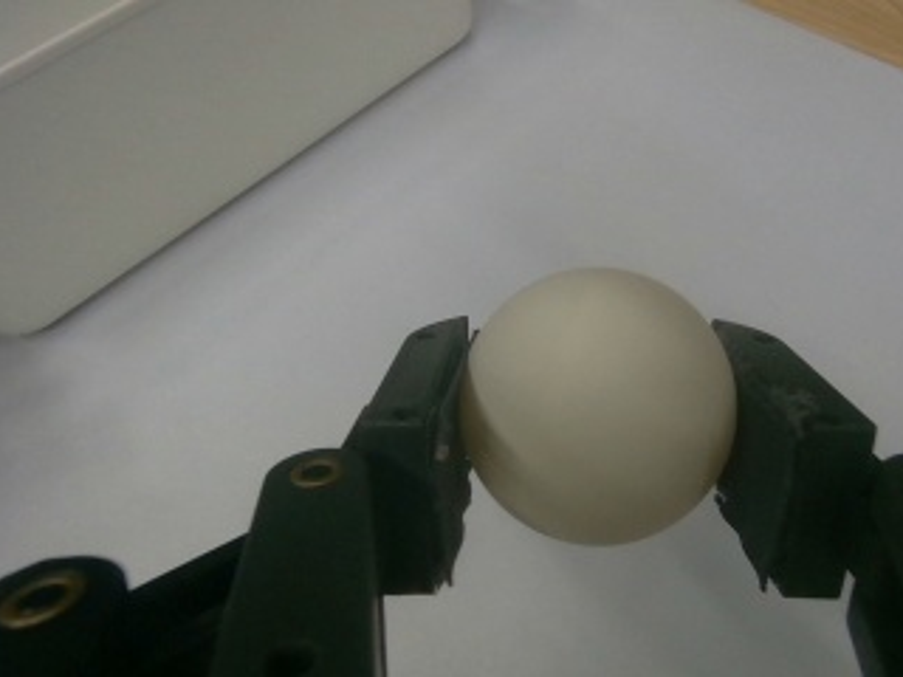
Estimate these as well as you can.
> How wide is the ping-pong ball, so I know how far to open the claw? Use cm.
Something like 3.9 centimeters.
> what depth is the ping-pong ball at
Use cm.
Its depth is about 8.2 centimeters.
